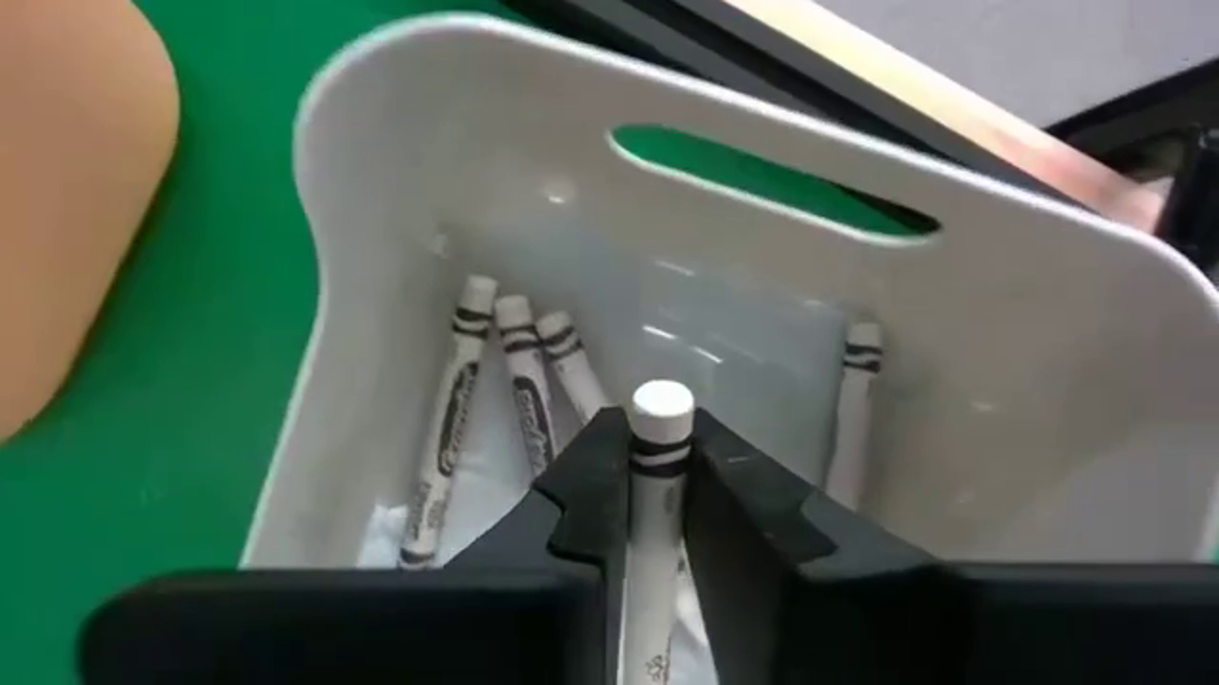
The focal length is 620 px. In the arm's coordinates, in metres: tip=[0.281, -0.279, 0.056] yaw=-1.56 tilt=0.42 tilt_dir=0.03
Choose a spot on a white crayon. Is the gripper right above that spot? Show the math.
White crayon: at (654, 474)
Where the gripper would land: (648, 420)
Gap right in the picture ≈ -0.002 m
Gap up in the picture ≈ -0.004 m
Picture right, in the arm's axes = (cos(yaw), sin(yaw)) = (cos(-1.56), sin(-1.56)) = (0.011, -1.000)
Picture up, in the arm's axes = (-sin(yaw), cos(yaw)) = (1.000, 0.011)
Move = gap right × picture right + gap up × picture up = -0.002 × (0.011, -1.000) + (-0.004) × (1.000, 0.011) = (-0.004, 0.002) m
New position = tip + move = (0.281, -0.279) + (-0.004, 0.002) = (0.277, -0.277) m
Distance to move = √((-0.004)² + 0.002²) = 0.004 m
Lined up (within 0.02 m)? 0.004 < 0.02, so yes
